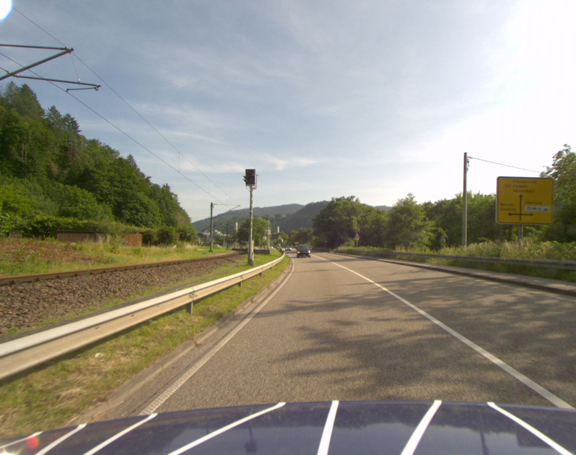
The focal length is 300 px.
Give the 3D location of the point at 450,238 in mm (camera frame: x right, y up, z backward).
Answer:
(33328, -2151, -57075)

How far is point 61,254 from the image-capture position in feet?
60.8

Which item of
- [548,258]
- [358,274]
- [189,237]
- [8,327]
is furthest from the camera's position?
[189,237]

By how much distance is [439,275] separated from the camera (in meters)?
12.9

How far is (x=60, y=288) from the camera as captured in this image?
27.8 ft

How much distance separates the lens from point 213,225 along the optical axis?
1848 inches

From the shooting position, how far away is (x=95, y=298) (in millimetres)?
8622

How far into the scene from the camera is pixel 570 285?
24.9 feet

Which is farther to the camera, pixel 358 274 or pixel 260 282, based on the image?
pixel 358 274

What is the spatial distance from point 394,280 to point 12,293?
1151 cm

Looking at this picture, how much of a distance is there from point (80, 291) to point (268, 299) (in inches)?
195

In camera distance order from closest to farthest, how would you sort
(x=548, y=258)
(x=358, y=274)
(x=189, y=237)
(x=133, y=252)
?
(x=548, y=258), (x=358, y=274), (x=133, y=252), (x=189, y=237)

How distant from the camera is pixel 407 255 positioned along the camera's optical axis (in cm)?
2494

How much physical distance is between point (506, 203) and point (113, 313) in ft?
50.8

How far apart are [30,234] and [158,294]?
140 ft

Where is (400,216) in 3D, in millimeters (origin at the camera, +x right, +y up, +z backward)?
(12365, 1243, -31444)

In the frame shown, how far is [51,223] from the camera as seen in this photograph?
43422 mm

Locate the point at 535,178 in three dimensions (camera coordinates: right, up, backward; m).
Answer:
(11.73, 2.38, -12.79)

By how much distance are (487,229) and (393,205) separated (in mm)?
20035

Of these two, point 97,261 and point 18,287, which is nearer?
point 18,287

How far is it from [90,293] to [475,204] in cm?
5753

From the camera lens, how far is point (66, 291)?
27.3 ft

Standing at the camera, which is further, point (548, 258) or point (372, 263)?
point (372, 263)
